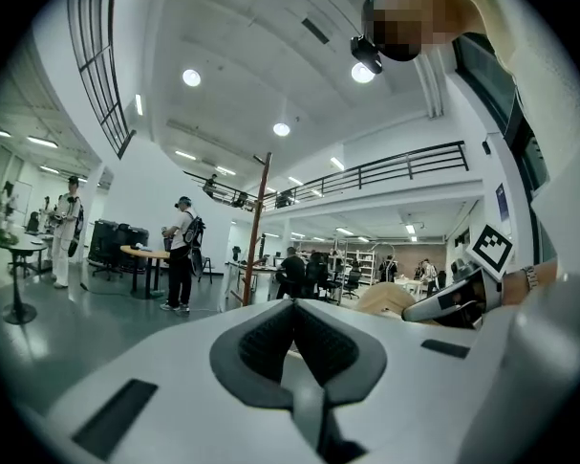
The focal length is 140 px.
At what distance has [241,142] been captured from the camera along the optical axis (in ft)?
20.53

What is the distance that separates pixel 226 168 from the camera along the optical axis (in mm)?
8399

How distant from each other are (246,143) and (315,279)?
7.03 meters

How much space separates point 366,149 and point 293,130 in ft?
10.25

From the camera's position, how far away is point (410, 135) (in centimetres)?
283.1

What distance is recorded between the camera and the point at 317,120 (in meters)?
4.64

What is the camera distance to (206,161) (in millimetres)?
7648

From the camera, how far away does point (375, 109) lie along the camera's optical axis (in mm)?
3470

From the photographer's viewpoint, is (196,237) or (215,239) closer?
(196,237)

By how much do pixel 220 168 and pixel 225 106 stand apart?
4446 millimetres

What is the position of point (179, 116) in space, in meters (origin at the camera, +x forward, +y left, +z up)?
(4.498, 5.024, 5.189)

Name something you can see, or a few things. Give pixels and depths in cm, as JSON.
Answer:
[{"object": "coat stand", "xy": [255, 230], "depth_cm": 80.1}]

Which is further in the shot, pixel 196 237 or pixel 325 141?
pixel 325 141

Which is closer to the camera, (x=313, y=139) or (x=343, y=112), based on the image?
(x=343, y=112)

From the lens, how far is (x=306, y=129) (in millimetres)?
5152

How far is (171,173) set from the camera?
3567mm

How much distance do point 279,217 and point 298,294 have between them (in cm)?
397.1

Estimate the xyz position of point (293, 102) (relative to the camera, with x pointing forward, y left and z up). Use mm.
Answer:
(4108, -116, 4587)
